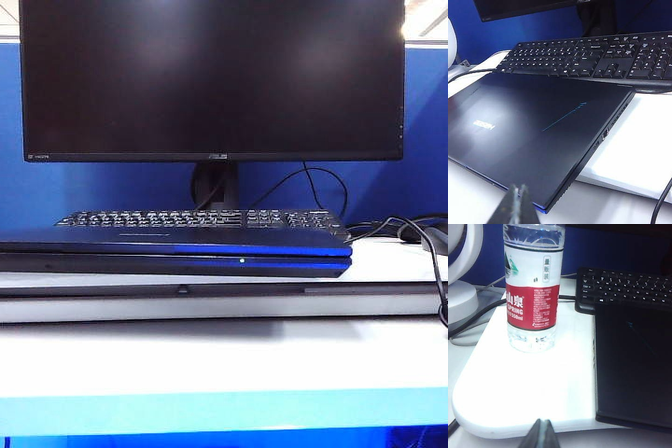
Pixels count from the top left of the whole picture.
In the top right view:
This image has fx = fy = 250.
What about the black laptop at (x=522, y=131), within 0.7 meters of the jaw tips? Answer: Yes
